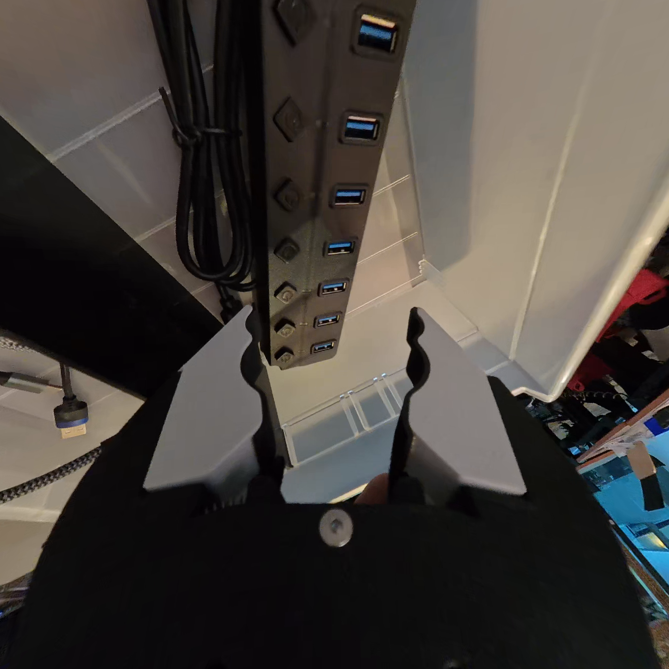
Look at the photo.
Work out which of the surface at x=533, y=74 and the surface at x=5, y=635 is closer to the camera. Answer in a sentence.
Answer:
From the camera's viewpoint, the closer of the surface at x=533, y=74 and the surface at x=5, y=635 is the surface at x=533, y=74.
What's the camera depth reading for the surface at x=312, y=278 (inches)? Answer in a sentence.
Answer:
The distance from the camera to the surface at x=312, y=278 is 5.1 inches.
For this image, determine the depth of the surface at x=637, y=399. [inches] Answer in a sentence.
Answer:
From the viewpoint of this photo, the surface at x=637, y=399 is 70.6 inches away.
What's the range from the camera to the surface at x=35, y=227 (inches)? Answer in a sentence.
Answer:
The photo places the surface at x=35, y=227 at a depth of 3.1 inches.
